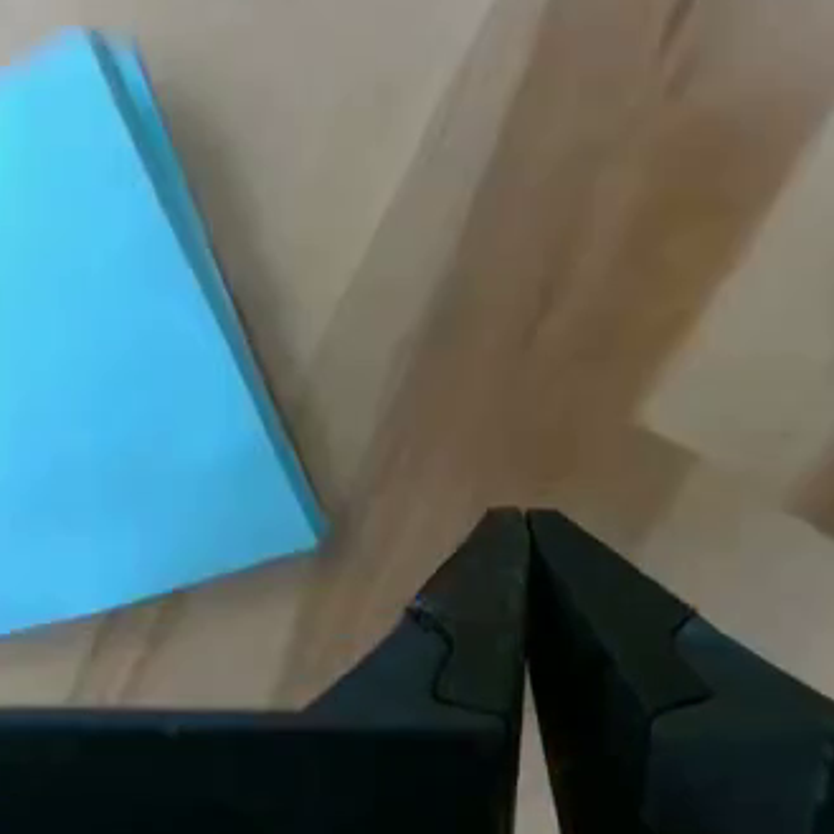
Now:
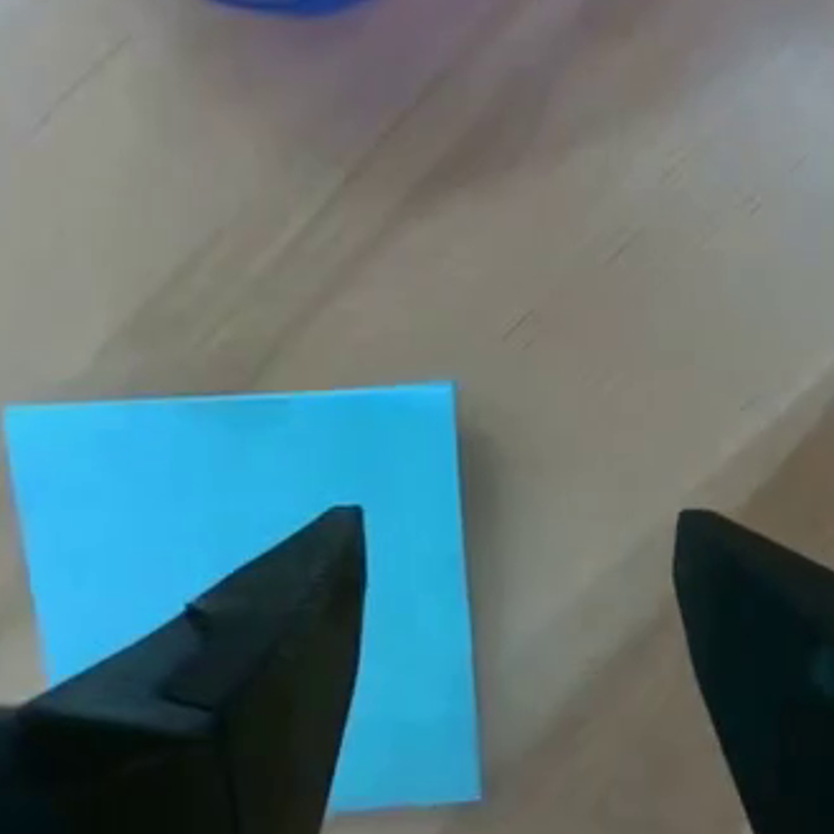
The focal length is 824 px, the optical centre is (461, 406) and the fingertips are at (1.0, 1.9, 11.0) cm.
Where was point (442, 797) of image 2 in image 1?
[271, 555]
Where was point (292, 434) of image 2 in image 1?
out of view
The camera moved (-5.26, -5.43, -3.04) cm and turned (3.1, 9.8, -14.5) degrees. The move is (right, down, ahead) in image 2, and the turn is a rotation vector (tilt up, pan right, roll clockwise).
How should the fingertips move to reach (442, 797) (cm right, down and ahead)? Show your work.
In image 1: (271, 555)
Lens distortion: small
Without the rotation = (271, 555) rotated by (-3.1, -9.8, 14.5) degrees = (73, 537)
Shift in x = 73 − 442 = -369 px
Pixels from centre = 73 − 461 = -388 px
Depth = (focal length × move right − pixels from centre × move ahead) ÷ shift = (824 × (-5.26) − (-388) × (-3.04)) ÷ (-369) = (-4334.24 − 1179.52) ÷ (-369) = -5513.76 ÷ (-369) = 14.9 cm
Right of the camera = (x − centre x) × depth ÷ focal length = (442 − 461) × 14.9 ÷ 824 = -0.3 cm
Down from the camera = (y − centre y) × depth ÷ focal length = (797 − 406) × 14.9 ÷ 824 = 7.1 cm
From the fingertips = (right, down, depth) − fingertips = (-0.3, 7.1, 14.9) − (1.0, 1.9, 11.0) = (-1.3, 5.2, 3.9) cm
Between the fingers? no
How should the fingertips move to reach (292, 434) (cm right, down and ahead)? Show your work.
In image 1: out of view, so can't triangulate
Estimated depth ≈ 13.7 cm
Right of the camera = (x − centre x) × depth ÷ focal length = (292 − 461) × 13.7 ÷ 824 = -2.8 cm
Down from the camera = (y − centre y) × depth ÷ focal length = (434 − 406) × 13.7 ÷ 824 = 0.5 cm
From the fingertips = (right, down, depth) − fingertips = (-2.8, 0.5, 13.7) − (1.0, 1.9, 11.0) = (-3.8, -1.4, 2.7) cm
Between the fingers? no
